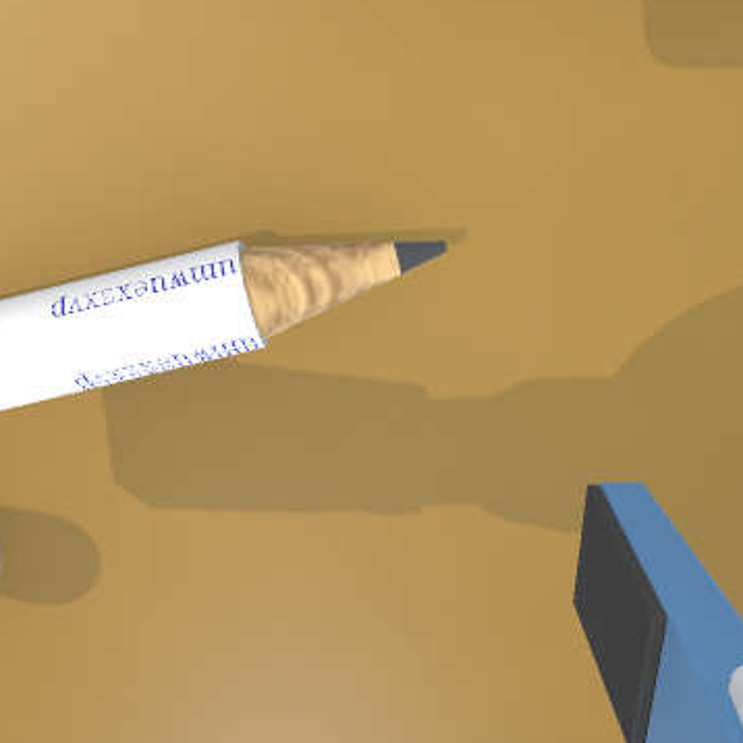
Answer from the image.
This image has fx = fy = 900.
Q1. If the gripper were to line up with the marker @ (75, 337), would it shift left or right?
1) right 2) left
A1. 2)

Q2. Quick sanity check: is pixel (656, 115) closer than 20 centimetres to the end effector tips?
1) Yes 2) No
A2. 1)

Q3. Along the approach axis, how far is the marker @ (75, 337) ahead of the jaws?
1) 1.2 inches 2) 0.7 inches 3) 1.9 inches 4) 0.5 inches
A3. 1)

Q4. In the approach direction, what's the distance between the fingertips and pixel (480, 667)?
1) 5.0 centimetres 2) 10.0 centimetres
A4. 1)

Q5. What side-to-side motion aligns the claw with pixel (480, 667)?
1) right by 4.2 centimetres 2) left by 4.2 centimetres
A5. 1)

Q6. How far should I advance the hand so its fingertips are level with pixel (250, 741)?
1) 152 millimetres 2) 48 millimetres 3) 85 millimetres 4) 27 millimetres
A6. 2)

